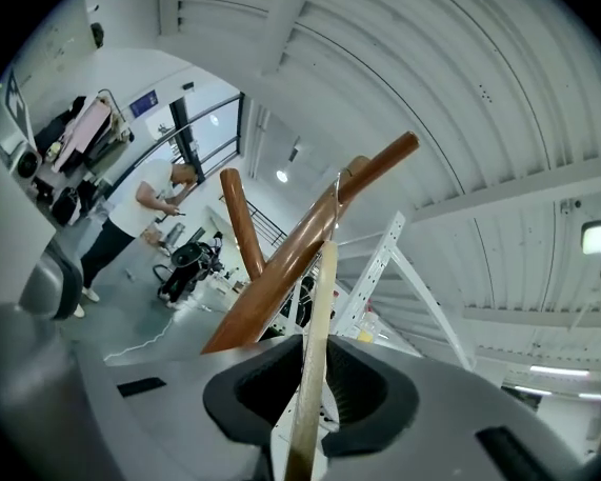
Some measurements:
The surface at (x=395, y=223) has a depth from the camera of 19.4 in.
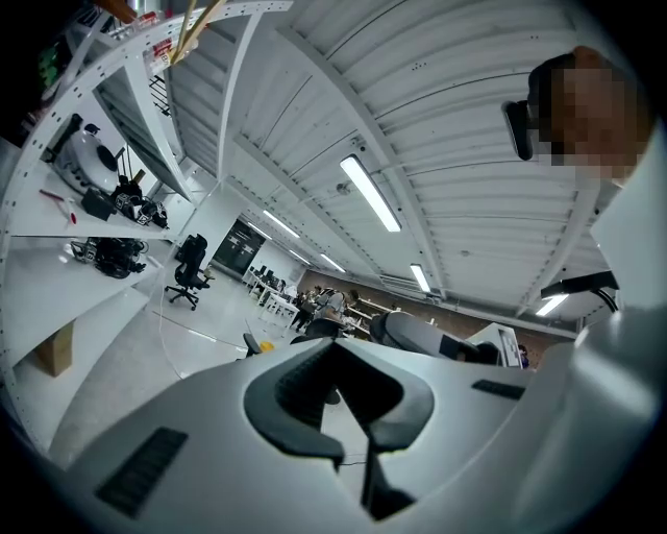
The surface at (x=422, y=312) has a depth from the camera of 160.7 in.
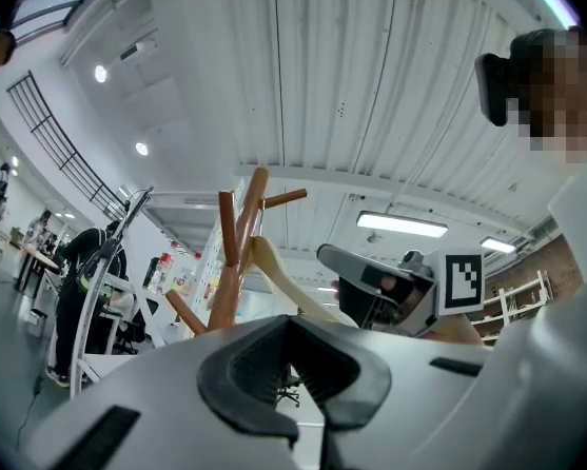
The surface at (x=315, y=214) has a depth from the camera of 87.8 in.
